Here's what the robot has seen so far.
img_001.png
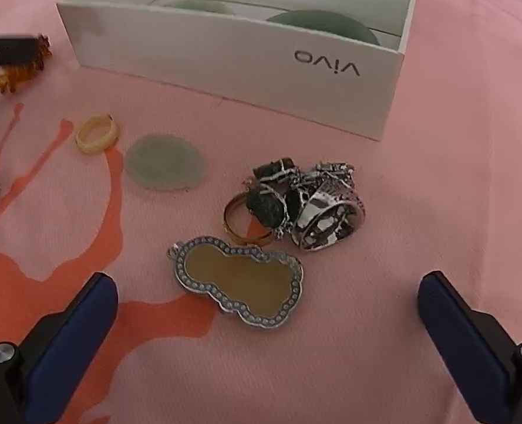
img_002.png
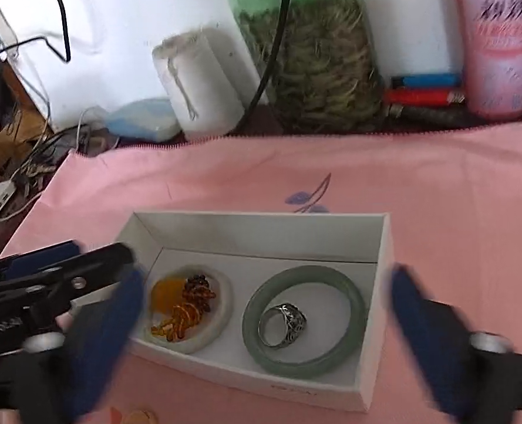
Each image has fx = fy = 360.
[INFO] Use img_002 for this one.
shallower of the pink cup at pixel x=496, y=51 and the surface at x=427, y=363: surface at x=427, y=363
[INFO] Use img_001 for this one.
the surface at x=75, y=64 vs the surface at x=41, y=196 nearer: surface at x=41, y=196
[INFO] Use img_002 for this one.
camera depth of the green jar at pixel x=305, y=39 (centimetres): 24.3
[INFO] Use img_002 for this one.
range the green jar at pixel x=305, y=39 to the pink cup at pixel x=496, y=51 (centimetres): 14.7
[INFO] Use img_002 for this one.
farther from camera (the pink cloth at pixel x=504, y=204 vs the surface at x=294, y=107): surface at x=294, y=107
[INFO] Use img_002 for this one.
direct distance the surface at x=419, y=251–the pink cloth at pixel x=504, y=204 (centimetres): 7.0
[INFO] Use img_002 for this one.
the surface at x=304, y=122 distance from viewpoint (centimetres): 30.8
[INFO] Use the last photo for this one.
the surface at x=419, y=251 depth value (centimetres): 20.6
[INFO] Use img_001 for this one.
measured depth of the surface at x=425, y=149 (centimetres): 14.6
